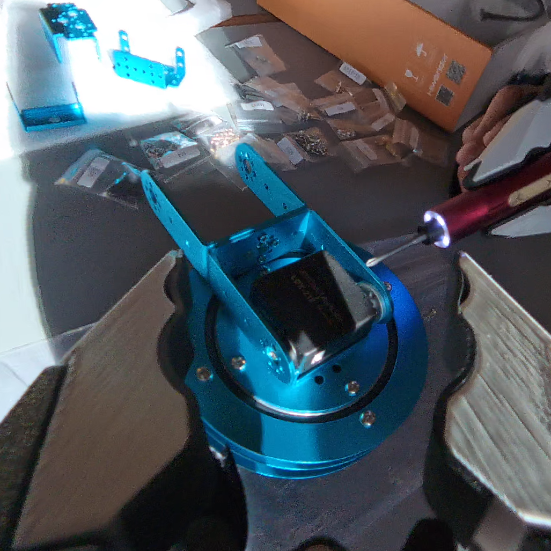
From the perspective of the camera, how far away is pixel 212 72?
432mm

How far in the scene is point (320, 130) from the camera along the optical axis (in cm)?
40.9

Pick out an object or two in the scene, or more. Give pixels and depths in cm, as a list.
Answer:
- black servo (312, 307): 17.5 cm
- blue bracket (229, 278): 17.7 cm
- screwdriver (535, 184): 20.0 cm

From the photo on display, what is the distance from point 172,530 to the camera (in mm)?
70

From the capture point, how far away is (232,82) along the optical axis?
0.43 metres

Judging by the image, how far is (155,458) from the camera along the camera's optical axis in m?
0.07

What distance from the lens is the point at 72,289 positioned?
11.13 inches

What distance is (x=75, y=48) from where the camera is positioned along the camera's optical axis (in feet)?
1.37

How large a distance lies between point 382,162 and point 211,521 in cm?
37.2

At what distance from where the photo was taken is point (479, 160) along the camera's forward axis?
0.21 metres

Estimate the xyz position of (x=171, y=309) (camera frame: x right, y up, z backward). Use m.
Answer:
(-0.023, -0.008, -0.105)

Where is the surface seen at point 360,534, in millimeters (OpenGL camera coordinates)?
(46, -135, -216)
